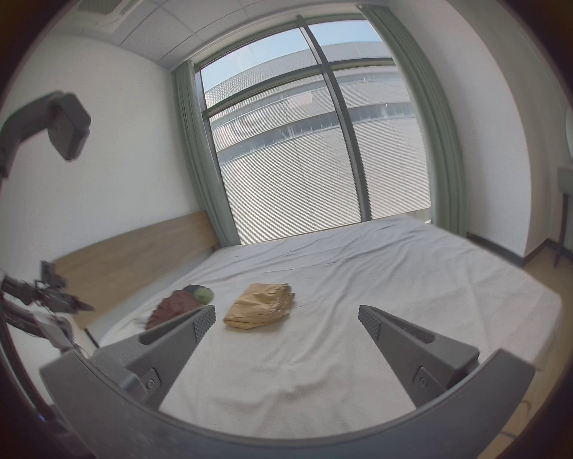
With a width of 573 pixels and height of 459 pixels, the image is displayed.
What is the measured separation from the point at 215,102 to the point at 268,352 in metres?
2.302

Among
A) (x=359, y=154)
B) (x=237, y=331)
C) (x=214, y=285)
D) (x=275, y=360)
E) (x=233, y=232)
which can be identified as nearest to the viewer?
(x=275, y=360)

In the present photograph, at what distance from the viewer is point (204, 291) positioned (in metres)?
0.748

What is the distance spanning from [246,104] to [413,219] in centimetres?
200.5

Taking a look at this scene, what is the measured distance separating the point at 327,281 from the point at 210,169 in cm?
153.5

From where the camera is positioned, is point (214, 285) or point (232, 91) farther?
point (232, 91)

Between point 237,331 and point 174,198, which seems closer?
point 237,331

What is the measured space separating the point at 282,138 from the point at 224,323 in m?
1.601

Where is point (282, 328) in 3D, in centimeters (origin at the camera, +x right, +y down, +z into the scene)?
(-1.0, 32.7, 46.3)

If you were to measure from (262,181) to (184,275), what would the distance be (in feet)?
3.798

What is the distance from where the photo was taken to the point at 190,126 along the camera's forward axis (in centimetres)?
134.4

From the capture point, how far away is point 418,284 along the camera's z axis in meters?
0.436

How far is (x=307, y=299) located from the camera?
56.9cm

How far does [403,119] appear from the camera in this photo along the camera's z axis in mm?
1058

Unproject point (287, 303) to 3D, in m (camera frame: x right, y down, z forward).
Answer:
(0.005, 0.275, 0.546)

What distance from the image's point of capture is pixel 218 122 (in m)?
1.522

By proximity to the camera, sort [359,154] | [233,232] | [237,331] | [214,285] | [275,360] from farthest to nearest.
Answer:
[233,232], [359,154], [214,285], [237,331], [275,360]

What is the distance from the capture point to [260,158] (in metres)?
1.537

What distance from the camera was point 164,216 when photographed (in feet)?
3.846

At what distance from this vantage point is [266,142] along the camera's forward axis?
148.3cm

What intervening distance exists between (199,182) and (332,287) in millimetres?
1660

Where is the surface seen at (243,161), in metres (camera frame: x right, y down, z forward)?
(-0.456, -0.741, 1.576)

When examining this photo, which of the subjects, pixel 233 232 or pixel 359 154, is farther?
pixel 233 232
